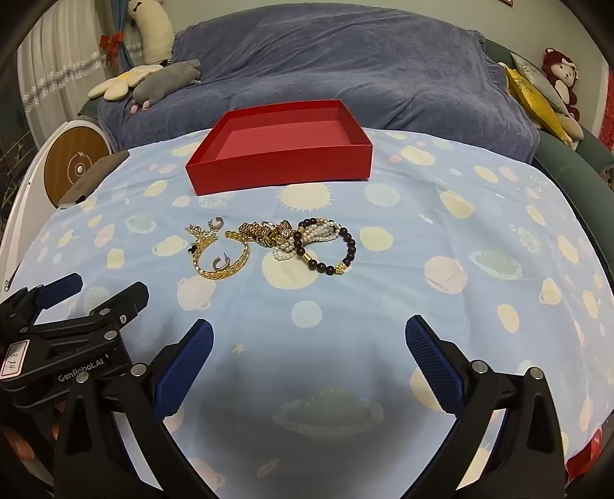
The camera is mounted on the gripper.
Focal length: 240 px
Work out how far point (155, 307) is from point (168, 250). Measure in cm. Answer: 7.3 cm.
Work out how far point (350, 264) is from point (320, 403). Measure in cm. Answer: 12.4 cm.
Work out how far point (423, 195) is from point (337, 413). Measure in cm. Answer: 26.6 cm.
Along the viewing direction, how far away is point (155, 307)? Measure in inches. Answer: 7.4 in.
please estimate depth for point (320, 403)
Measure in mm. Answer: 138 mm.
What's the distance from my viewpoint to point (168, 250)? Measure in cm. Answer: 23.5 cm.
